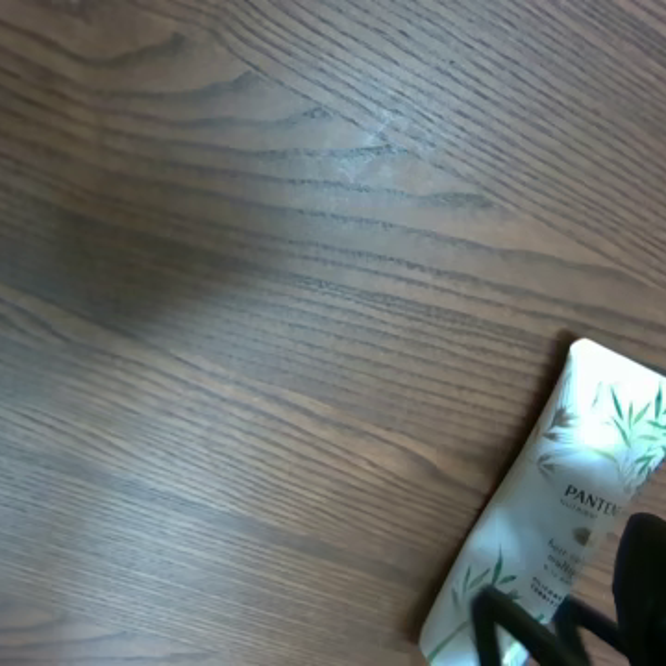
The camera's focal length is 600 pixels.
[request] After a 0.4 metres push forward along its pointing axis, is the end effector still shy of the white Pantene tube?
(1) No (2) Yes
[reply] (1) No
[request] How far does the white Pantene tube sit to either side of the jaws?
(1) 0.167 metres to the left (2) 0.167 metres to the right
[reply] (2) 0.167 metres to the right
